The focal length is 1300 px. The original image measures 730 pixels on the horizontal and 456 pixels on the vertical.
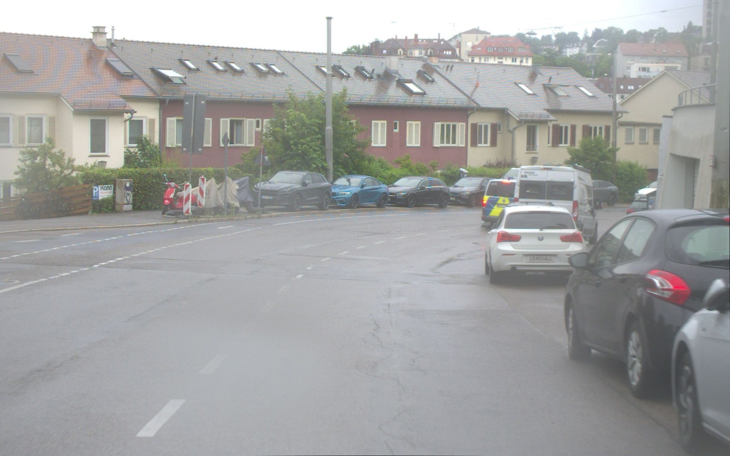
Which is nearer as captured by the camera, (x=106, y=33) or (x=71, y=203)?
(x=71, y=203)

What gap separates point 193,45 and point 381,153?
14.6 meters

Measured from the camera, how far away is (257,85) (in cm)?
6881

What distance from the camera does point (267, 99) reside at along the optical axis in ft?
225

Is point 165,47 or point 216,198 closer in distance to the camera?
point 216,198

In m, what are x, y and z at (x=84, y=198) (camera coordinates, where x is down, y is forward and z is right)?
(-0.85, 45.44, -9.70)

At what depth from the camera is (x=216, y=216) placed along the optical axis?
147 ft

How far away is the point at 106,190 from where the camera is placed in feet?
147

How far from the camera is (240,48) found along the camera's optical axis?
2860 inches

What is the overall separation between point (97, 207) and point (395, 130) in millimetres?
32649

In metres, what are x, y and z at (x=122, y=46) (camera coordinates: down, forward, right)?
(-8.98, 66.45, -12.22)

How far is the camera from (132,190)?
150ft

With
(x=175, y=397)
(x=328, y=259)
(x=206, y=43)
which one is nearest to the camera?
(x=175, y=397)

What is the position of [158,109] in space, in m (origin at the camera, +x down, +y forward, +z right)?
(-5.55, 63.97, -10.01)

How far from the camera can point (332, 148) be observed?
6088cm

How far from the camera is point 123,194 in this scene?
45558 mm

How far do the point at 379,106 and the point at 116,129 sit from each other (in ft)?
60.7

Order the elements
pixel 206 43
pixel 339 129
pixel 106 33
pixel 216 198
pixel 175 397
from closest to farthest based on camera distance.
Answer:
pixel 175 397, pixel 216 198, pixel 339 129, pixel 106 33, pixel 206 43

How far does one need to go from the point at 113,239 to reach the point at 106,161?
67.4 ft

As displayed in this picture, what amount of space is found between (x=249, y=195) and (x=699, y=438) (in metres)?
42.1

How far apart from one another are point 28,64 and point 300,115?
12.9 metres

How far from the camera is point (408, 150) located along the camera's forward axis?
7617 centimetres
